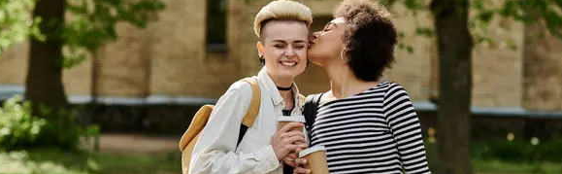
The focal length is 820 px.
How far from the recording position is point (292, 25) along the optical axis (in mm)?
3457

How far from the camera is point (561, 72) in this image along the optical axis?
67.0ft

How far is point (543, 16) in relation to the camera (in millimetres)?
11109

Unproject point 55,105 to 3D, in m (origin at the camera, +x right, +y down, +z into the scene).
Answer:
(-4.70, 0.38, 17.00)

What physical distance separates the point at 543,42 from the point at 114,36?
1083 cm

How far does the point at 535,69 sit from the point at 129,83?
1196cm

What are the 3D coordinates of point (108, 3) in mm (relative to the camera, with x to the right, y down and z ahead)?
(-3433, -1658, 16190)

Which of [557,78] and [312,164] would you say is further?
[557,78]

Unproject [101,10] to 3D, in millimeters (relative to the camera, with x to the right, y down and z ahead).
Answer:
(-3544, -1513, 16080)

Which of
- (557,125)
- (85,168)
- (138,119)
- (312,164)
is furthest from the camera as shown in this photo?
(138,119)

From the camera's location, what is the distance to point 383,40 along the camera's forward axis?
138 inches

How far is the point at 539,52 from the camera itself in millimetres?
20559

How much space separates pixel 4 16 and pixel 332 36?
10936 mm

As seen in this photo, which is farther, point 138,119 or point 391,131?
point 138,119

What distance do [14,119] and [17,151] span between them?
0.69m

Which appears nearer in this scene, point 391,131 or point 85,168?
point 391,131

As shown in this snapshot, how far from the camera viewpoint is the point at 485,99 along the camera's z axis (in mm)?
20349

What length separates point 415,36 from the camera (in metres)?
20.3

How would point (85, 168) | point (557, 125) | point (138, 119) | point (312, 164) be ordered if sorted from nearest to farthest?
1. point (312, 164)
2. point (85, 168)
3. point (557, 125)
4. point (138, 119)

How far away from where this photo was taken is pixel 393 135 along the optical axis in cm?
343

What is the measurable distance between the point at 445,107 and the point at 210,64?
12478 millimetres

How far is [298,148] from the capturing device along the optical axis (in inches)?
132

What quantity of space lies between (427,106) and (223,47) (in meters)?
6.54
